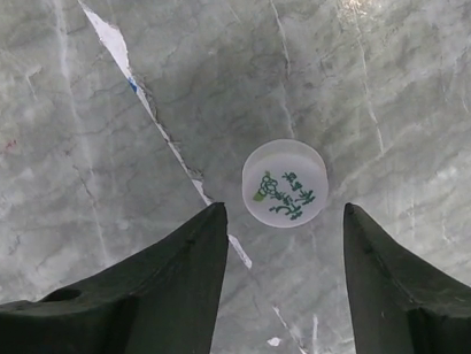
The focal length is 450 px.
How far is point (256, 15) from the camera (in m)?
0.140
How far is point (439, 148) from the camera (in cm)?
16.4
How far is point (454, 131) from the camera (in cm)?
16.1
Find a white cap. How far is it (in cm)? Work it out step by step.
Pixel: (284, 172)
Endpoints: (285, 139), (285, 226)
Size in pixels = 226 - 139 = 87 px
Physical size ≈ 3.1 cm
Depth = focal length × physical size / size in pixels = 450 × 3.1 / 87 = 16.0 cm
